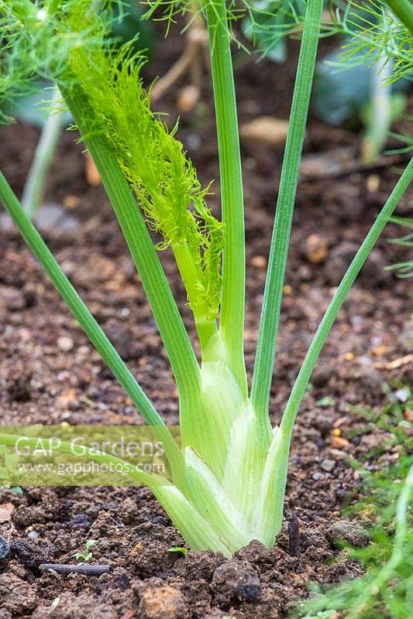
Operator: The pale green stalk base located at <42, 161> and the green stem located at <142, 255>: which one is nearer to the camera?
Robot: The closer one is the green stem.
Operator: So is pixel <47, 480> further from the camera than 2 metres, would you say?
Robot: no
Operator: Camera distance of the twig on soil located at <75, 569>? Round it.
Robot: Depth: 0.64 metres.
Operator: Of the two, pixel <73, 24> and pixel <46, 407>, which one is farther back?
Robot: I think pixel <46, 407>.
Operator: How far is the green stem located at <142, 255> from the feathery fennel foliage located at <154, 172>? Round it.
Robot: I'd say 0.05 metres.
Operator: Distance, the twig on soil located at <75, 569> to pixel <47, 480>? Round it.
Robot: I get 0.11 metres.
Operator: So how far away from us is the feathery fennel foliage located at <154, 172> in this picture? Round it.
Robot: It's 0.63 metres away.
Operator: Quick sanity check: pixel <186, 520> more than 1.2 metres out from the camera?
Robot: no
